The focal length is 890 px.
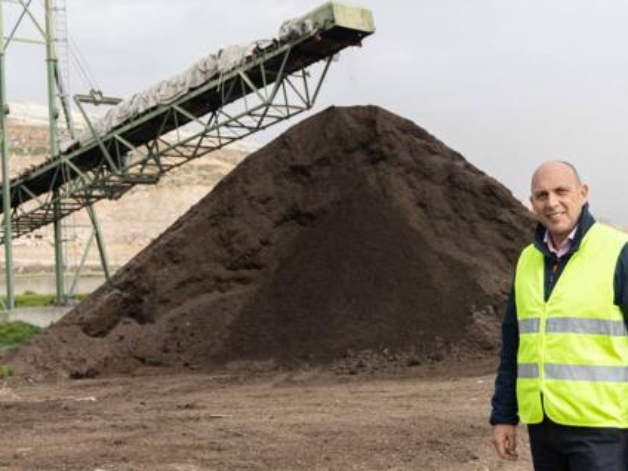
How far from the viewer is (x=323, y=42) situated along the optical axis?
1678cm

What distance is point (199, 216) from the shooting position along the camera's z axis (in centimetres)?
1739

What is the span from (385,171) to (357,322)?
3.35m

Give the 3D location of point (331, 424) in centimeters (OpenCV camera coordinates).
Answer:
(18, 197, 933)

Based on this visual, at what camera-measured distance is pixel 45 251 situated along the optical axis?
5787 centimetres

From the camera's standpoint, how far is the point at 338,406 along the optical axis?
10738 millimetres

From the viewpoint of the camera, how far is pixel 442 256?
15.2 metres

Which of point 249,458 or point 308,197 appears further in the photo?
point 308,197

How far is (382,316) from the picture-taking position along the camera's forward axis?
14.5m

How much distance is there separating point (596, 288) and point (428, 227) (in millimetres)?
12421

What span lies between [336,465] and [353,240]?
27.2 feet

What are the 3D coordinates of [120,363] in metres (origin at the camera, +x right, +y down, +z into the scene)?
(-3.34, 2.22, 15.29)

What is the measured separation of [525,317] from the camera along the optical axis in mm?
3735

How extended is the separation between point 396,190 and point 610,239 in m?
12.7

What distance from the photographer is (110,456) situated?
787 centimetres

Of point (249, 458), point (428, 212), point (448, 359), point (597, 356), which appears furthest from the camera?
point (428, 212)

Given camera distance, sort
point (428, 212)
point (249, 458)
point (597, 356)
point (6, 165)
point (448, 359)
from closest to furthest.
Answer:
point (597, 356), point (249, 458), point (448, 359), point (428, 212), point (6, 165)

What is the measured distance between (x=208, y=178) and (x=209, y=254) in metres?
59.0

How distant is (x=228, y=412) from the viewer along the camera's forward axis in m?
10.5

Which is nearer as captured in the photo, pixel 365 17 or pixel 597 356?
pixel 597 356

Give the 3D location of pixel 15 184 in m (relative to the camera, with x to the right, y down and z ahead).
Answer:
(-7.80, -1.33, 22.92)

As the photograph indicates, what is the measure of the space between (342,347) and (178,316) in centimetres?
331

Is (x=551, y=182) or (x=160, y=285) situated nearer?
(x=551, y=182)
